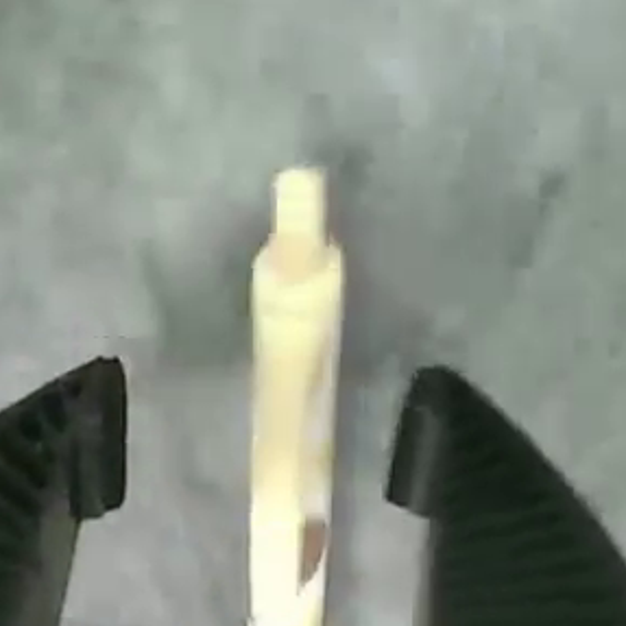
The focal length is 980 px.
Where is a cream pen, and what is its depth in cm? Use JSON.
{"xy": [293, 302], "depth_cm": 11.4}
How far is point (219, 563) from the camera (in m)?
0.15
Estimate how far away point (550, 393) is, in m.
0.13
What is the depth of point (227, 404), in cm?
13.3
